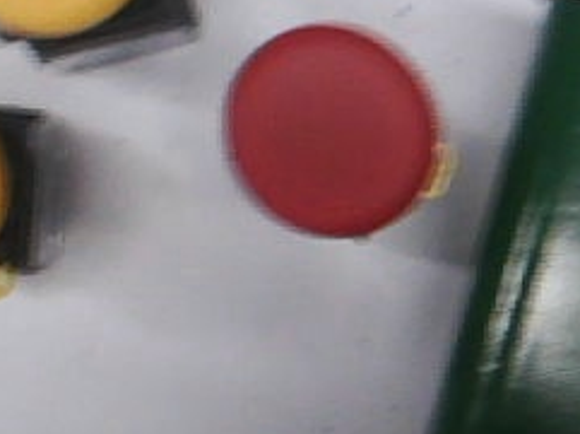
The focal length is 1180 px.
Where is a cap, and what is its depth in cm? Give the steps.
Location: (333, 126)
Endpoints: (261, 46), (403, 213)
Span in the image = √((403 - 261)² + (213 - 46)²) = 219 px
Real span ≈ 3.8 cm
Depth = focal length · real span / span in the image = 1180 · 3.8 / 219 = 20.5 cm
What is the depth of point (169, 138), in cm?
28.1
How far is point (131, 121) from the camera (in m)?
0.280
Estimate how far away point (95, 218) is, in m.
0.282
